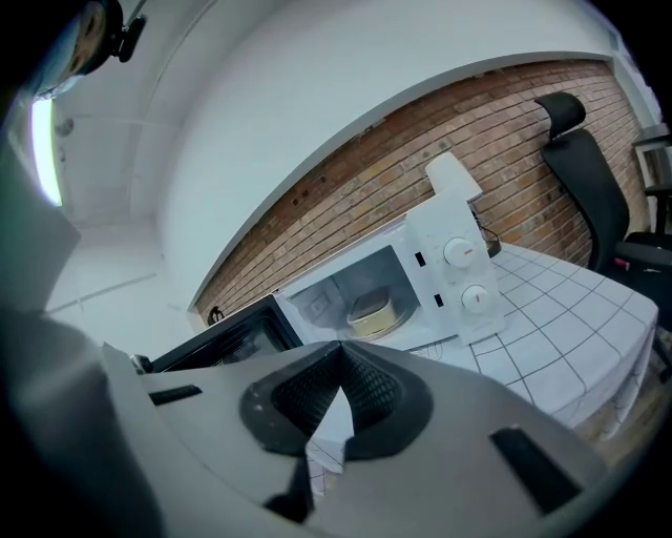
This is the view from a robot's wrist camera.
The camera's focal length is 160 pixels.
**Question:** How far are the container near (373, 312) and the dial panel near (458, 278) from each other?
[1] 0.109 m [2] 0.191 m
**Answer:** 2

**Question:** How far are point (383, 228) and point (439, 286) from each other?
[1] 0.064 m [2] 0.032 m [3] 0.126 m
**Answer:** 3

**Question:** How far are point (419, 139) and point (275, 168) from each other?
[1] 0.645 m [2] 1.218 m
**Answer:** 1

